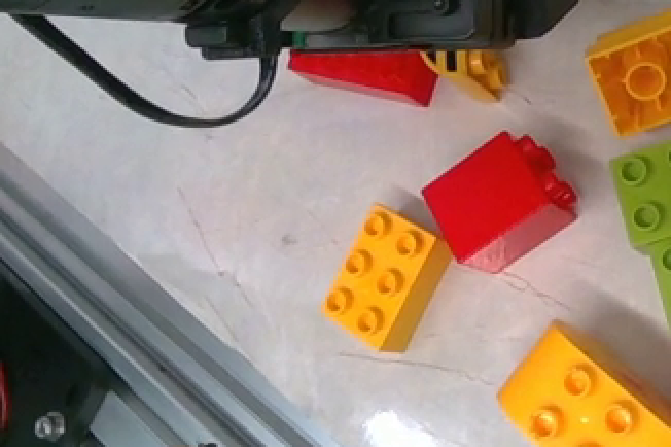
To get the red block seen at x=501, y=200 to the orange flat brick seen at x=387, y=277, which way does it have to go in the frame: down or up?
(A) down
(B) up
A
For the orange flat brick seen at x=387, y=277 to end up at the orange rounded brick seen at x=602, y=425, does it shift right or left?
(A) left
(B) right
B
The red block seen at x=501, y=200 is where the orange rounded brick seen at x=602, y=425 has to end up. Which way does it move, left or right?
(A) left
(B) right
A
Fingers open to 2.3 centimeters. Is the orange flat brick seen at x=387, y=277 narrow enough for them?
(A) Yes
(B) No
B
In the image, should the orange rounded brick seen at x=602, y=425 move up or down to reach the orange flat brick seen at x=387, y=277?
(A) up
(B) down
A
